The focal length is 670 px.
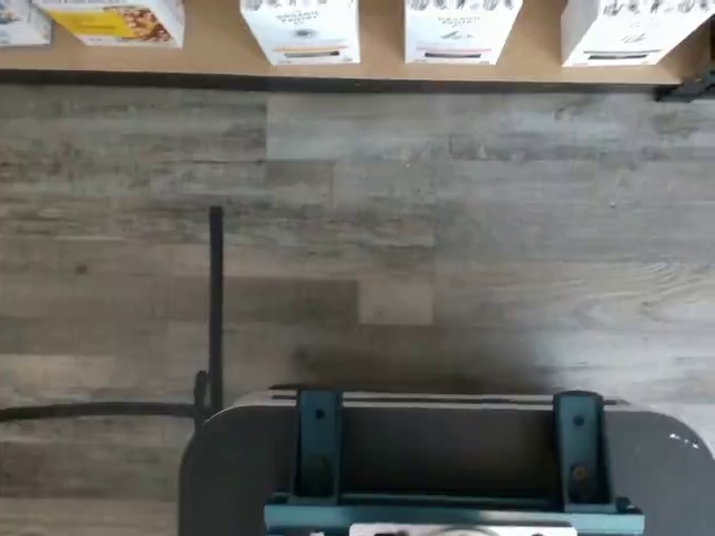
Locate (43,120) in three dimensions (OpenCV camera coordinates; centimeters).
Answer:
(-47.5, -23.5, 99.5)

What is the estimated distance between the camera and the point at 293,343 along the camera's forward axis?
97.1cm

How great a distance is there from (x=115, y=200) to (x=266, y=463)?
526 mm

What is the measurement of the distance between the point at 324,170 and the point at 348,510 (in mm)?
533

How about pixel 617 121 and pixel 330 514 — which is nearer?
pixel 330 514

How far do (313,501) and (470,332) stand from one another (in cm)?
43.1

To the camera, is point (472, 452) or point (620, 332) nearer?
point (472, 452)

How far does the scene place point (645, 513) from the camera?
63.3 cm

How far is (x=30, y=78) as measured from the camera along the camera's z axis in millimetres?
968

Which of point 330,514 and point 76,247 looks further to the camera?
point 76,247

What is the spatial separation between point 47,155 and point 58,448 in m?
0.43

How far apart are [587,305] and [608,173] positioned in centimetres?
18.8

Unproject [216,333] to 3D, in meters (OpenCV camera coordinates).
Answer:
(-0.219, 0.077, 0.977)

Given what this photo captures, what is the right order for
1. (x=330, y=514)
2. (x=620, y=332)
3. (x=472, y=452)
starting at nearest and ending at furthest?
(x=330, y=514) < (x=472, y=452) < (x=620, y=332)

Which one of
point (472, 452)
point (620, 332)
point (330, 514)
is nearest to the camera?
point (330, 514)

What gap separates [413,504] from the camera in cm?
58.9

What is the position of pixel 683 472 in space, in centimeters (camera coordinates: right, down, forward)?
(29.5, 17.9, 63.2)

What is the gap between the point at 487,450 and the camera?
0.64 metres

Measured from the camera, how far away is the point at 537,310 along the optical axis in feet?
3.14

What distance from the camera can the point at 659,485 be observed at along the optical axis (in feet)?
2.08

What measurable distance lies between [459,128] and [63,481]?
2.525 ft

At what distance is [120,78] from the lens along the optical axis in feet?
3.13

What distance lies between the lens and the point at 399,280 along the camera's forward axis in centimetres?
96.4
